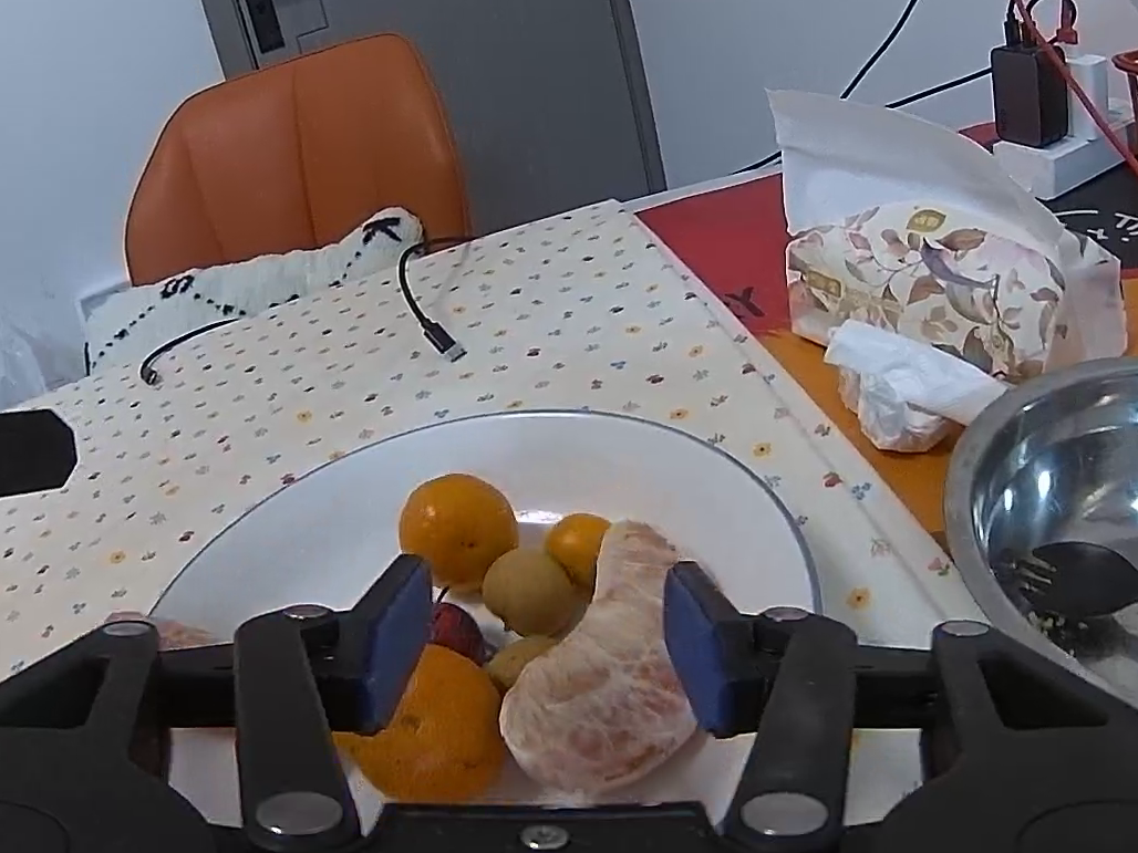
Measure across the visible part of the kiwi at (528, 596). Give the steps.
Real span: about 2.4 cm
Opposite edges: (504, 621), (559, 566)
Span in the image = sqrt((559 - 504)^2 + (621 - 566)^2) = 78 px
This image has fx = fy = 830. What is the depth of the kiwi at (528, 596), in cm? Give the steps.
Depth = focal length * real span / span in the image = 830 * 2.4 / 78 = 25.5 cm
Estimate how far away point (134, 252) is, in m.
0.949
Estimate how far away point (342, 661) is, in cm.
9.1
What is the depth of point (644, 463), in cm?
26.9
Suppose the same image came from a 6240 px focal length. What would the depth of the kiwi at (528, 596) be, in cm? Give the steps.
Depth = focal length * real span / span in the image = 6240 * 2.4 / 78 = 192.0 cm
